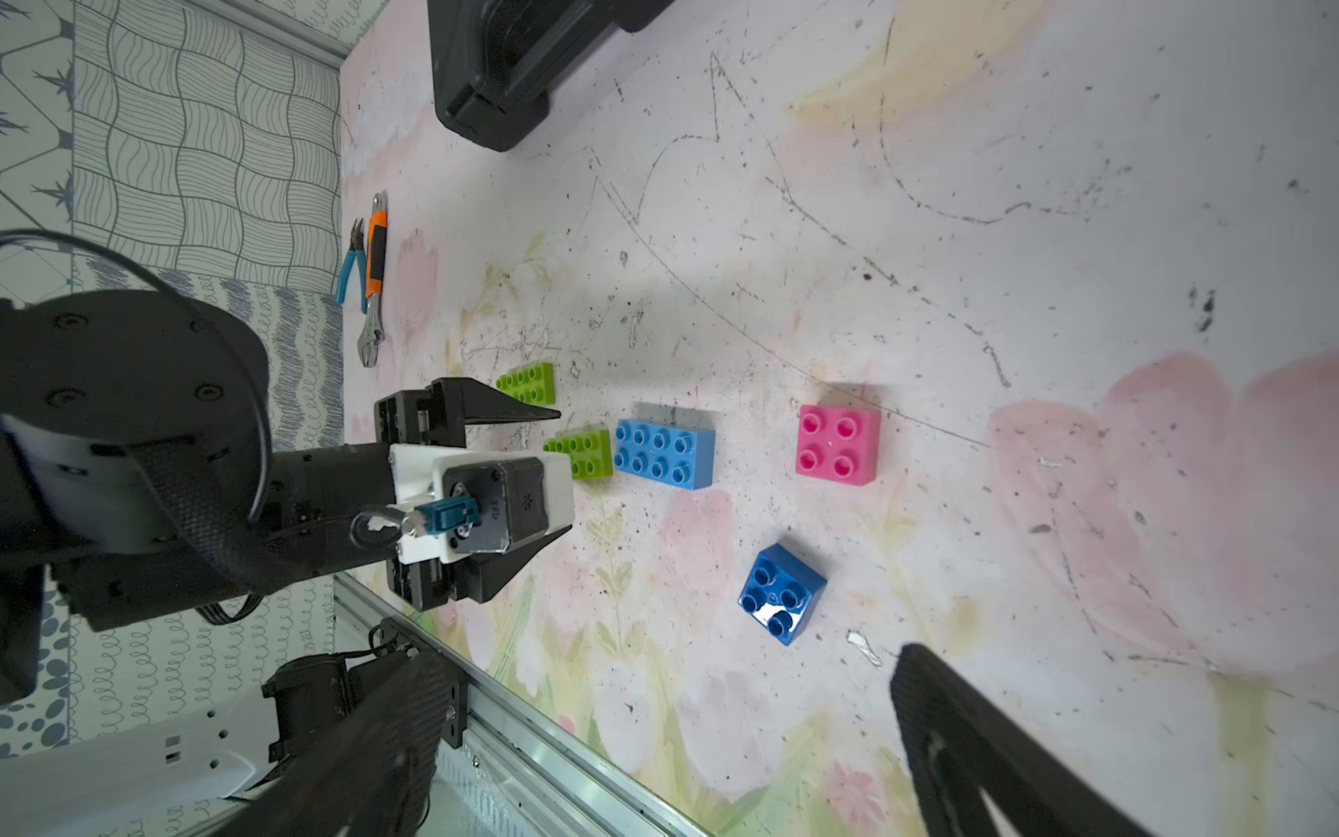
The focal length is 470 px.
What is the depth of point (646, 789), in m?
0.318
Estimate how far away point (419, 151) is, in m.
0.528
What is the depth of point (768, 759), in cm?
25.9
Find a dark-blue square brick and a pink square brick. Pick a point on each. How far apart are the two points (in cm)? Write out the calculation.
Dark-blue square brick: at (782, 593), depth ~ 22.9 cm
Pink square brick: at (837, 443), depth ~ 21.3 cm
Difference across the image ~ 7.3 cm
Depth difference = 22.9 - 21.3 = 1.6 cm
Total distance = sqrt(difference across the image**2 + depth difference**2) = sqrt(7.3**2 + 1.6**2) = 7.5 cm
